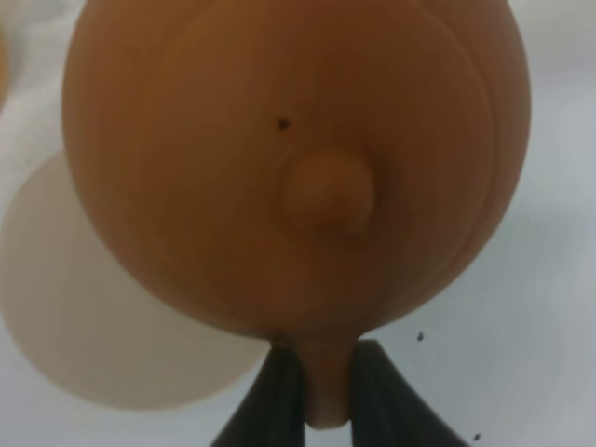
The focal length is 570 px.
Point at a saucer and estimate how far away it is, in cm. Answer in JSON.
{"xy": [84, 318], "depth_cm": 23.9}
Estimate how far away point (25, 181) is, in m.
0.224
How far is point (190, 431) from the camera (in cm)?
25.9
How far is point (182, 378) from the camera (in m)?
0.254
